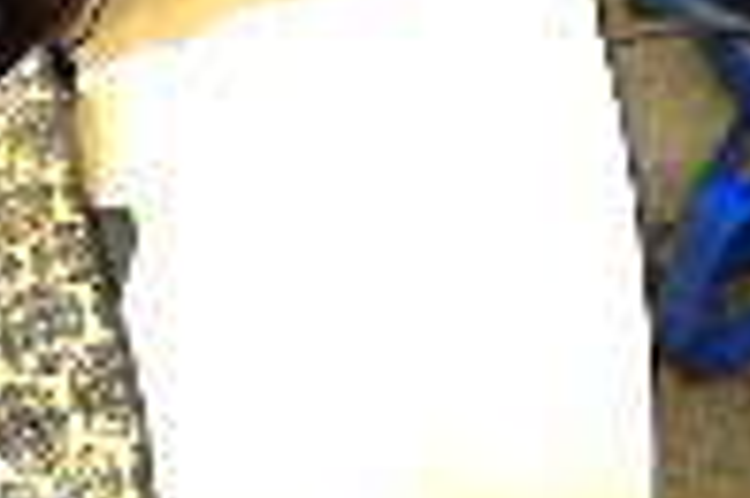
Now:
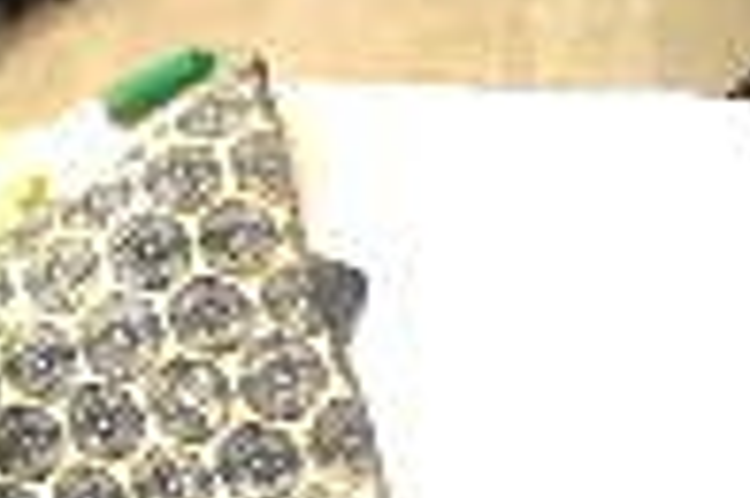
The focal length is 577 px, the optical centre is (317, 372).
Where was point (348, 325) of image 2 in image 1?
[124, 272]
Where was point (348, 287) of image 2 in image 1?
[124, 233]
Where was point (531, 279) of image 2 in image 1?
[297, 166]
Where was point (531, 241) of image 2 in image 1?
[299, 127]
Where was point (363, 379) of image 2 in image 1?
[131, 325]
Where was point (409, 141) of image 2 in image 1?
[193, 76]
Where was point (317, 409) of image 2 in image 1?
[73, 360]
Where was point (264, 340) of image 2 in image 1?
[20, 296]
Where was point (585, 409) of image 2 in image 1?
[355, 294]
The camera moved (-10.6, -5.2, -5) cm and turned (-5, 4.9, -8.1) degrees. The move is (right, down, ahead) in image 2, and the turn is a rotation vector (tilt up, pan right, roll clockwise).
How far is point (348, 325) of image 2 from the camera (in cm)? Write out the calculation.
Match in image 1: (124, 272)
Lens distortion: too large to triangulate
Depth by eye: about 26.4 cm
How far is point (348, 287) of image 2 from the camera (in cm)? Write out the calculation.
Match in image 1: (124, 233)
Lens distortion: too large to triangulate
Depth by eye: about 26.9 cm
